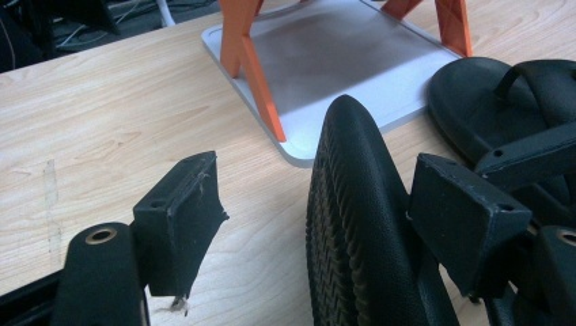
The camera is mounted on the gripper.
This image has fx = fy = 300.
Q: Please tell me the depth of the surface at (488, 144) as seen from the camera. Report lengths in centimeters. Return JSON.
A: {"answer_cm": 22.9}
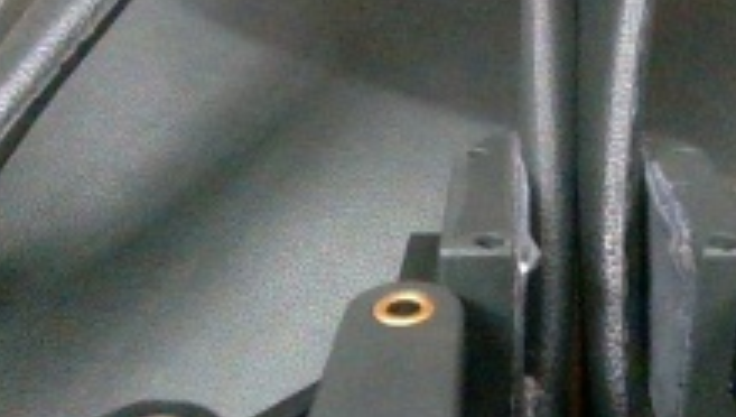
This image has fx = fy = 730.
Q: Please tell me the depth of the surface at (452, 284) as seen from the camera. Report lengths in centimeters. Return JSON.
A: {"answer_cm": 7.8}
